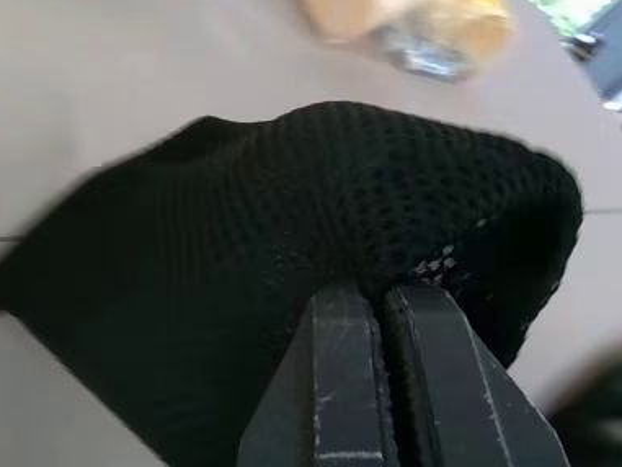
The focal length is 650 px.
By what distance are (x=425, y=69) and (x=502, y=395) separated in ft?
1.338

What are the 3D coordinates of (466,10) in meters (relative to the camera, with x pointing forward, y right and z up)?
(0.442, 0.105, 0.151)

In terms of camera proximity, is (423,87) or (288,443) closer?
(288,443)

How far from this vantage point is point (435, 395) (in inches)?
2.62

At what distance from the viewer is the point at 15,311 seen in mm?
176

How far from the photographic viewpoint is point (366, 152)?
10.9 cm

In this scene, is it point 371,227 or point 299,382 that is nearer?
point 299,382

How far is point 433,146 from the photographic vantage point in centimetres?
10.9

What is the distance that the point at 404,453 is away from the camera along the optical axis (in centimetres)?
6.7

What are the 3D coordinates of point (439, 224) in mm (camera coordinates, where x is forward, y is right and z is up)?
(97, 19, 1)

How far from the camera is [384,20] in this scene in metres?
0.395

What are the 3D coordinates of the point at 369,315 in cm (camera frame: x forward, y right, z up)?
(8.2, 0.7, -1.0)

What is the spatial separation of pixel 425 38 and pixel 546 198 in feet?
1.174

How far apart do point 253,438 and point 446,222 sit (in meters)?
0.048

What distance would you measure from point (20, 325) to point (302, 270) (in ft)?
0.399

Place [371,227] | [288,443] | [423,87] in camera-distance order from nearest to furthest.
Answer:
[288,443]
[371,227]
[423,87]

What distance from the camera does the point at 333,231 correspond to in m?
0.102

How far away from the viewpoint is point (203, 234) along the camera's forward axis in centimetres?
12.1

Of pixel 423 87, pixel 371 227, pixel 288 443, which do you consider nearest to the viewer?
pixel 288 443

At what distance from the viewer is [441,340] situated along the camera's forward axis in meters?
0.074

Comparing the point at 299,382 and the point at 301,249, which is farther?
the point at 301,249

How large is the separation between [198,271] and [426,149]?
0.046 m

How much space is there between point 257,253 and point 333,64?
304 mm
